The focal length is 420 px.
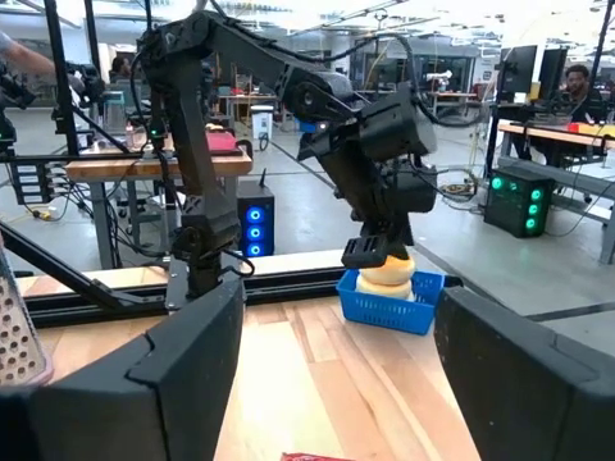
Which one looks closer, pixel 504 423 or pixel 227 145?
pixel 504 423

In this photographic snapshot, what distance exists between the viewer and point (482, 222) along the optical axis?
369.9cm

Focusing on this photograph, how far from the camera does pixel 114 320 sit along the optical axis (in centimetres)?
64.0

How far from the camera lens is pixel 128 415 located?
1.94 inches

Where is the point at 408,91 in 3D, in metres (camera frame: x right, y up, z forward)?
(0.106, 0.147, 0.437)

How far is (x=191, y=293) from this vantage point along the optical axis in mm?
672

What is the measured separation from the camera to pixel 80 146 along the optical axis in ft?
6.695

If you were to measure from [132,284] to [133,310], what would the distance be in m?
0.110

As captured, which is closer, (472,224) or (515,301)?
(515,301)

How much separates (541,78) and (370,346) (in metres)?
3.558

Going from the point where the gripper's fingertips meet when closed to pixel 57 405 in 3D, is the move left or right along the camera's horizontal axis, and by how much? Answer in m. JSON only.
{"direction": "left", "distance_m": 0.032}

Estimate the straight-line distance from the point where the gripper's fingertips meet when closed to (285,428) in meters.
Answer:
0.393

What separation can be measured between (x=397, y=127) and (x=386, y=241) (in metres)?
0.140

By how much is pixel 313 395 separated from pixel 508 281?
2.498 m

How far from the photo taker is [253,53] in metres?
0.503

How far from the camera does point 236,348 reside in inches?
3.83

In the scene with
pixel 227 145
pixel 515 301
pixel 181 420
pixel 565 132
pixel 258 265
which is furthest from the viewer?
pixel 565 132

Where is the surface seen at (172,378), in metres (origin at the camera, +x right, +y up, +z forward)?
(-0.020, -0.022, 0.062)

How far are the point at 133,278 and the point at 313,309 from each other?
34.4 centimetres

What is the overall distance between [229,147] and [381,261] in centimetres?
177.0

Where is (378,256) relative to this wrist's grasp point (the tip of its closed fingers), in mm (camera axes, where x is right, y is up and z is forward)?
(74, -13, 379)

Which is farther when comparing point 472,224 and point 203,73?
point 472,224

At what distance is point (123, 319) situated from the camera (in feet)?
2.104

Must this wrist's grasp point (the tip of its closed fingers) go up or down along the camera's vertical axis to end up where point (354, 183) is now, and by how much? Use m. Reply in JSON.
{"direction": "up", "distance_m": 0.074}

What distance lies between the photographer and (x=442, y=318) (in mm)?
100

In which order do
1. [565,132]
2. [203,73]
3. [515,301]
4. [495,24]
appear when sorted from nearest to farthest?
[203,73] < [515,301] < [565,132] < [495,24]

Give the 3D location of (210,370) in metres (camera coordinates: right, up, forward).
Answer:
(-0.018, -0.027, 0.079)
